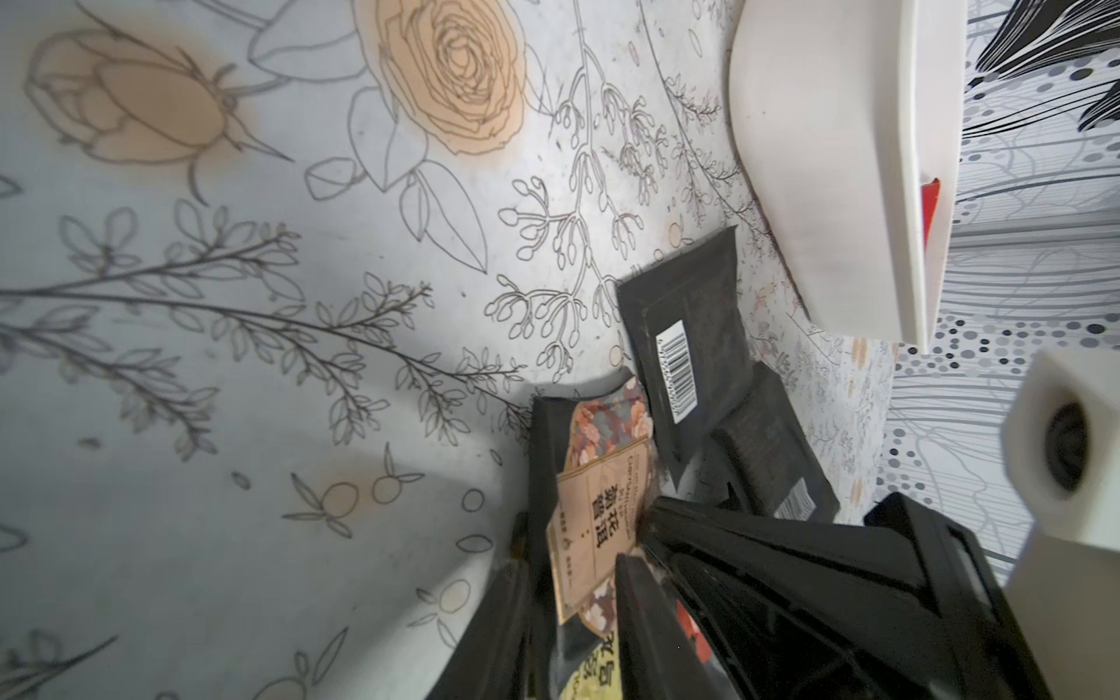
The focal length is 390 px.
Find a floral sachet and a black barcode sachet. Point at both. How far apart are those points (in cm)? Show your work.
Floral sachet: pixel (599, 485), depth ≈ 12.3 cm
Black barcode sachet: pixel (678, 346), depth ≈ 15.5 cm
Gap across the image ≈ 5.3 cm
Depth gap = 15.5 − 12.3 = 3.2 cm
Distance = √(gap across the image² + depth gap²) = √(5.3² + 3.2²) = 6.2 cm
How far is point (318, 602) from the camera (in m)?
0.08
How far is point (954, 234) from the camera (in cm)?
68.3
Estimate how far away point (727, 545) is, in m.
0.12
